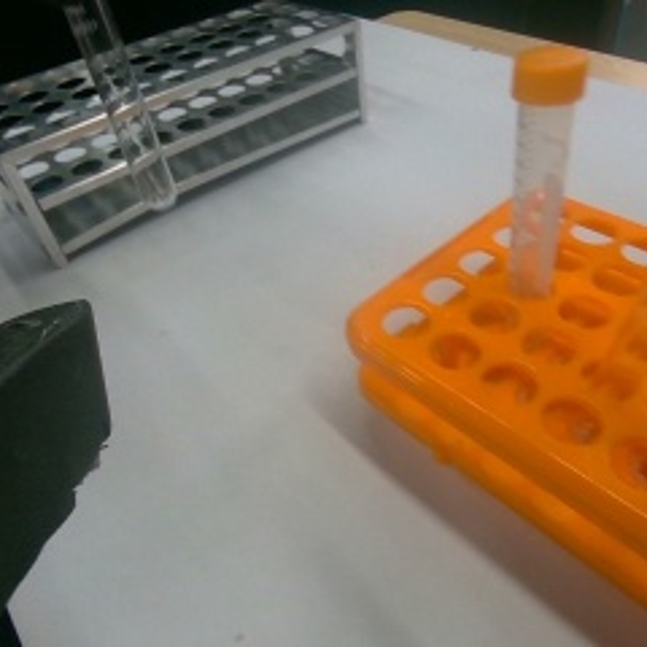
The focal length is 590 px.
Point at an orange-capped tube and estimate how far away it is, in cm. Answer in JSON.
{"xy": [548, 76], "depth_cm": 16.4}
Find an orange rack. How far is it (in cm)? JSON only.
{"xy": [478, 357], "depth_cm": 20.2}
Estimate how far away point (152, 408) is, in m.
0.259
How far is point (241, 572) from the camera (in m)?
0.201
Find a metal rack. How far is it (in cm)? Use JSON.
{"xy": [270, 109], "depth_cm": 38.5}
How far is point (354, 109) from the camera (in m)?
0.433
